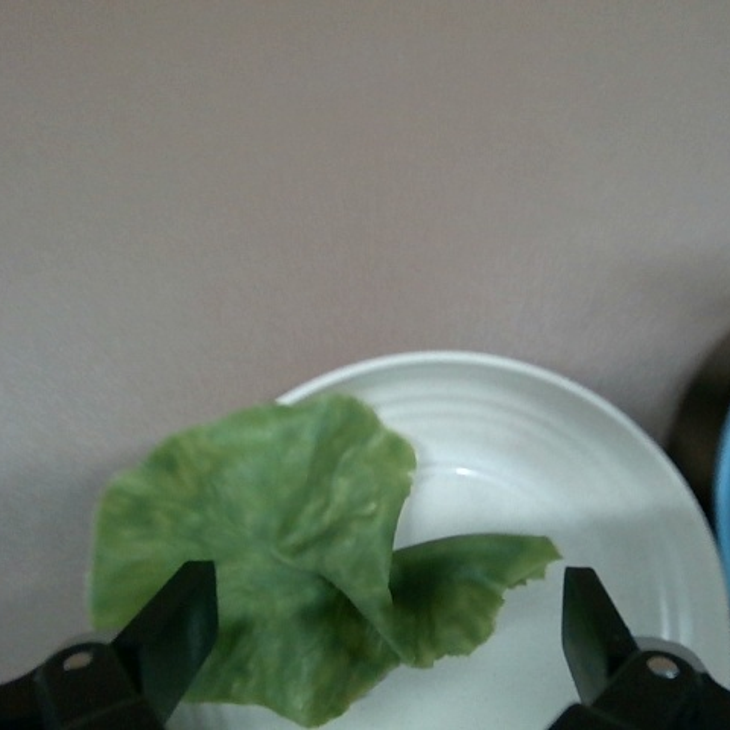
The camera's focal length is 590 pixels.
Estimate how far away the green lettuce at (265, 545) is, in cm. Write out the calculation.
True span ≈ 11.1 cm
Edge pixels: (148, 456), (427, 667)
Span in the image = √((427 − 148)² + (667 − 456)²) = 350 px
Distance from the camera = focal length × true span / span in the image = 590 × 11.1 / 350 = 18.7 cm
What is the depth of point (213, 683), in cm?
18.7
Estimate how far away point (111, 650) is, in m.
0.109
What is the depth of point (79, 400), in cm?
20.5
